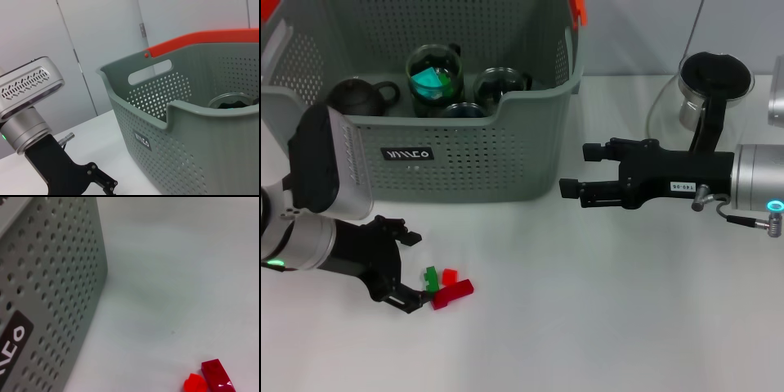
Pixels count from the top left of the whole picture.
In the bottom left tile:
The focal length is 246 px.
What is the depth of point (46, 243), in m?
0.14
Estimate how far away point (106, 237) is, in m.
0.32
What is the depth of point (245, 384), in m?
0.21
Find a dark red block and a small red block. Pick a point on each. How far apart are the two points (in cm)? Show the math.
Dark red block: pixel (218, 376), depth: about 20.1 cm
Small red block: pixel (195, 385), depth: about 19.8 cm
Difference across the image: about 2.1 cm
Depth difference = 20.1 - 19.8 = 0.3 cm
Straight-line distance = sqrt(difference across the image^2 + depth difference^2) = sqrt(2.1^2 + 0.3^2) = 2.1 cm
